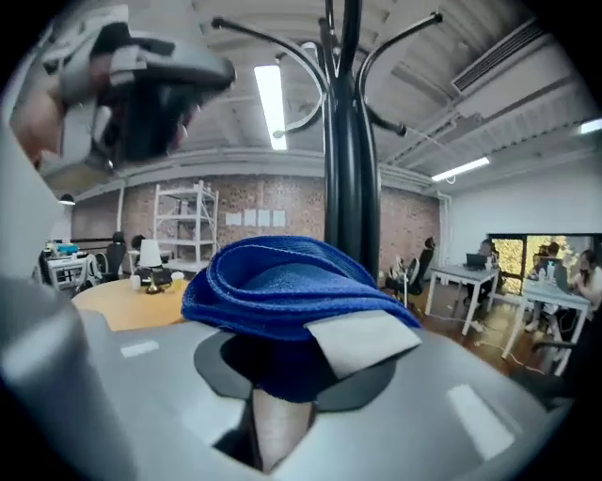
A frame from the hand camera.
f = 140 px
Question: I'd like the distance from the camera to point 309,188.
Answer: roughly 2.55 m

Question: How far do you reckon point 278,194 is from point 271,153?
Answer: roughly 0.72 m

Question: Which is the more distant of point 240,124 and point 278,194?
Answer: point 278,194

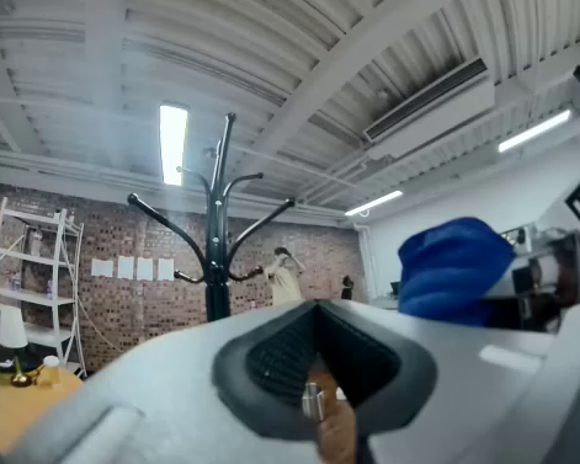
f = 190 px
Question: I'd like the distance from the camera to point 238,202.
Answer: roughly 2.76 m

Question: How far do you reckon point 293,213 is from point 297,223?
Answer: roughly 0.24 m

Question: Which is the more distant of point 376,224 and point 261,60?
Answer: point 376,224

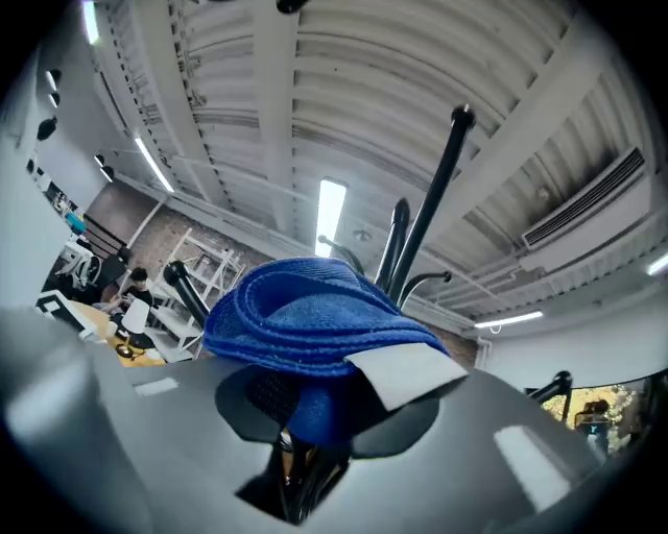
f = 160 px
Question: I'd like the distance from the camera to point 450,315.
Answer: roughly 2.37 m

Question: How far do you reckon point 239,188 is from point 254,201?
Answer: roughly 0.33 m

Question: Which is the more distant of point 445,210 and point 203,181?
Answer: point 203,181

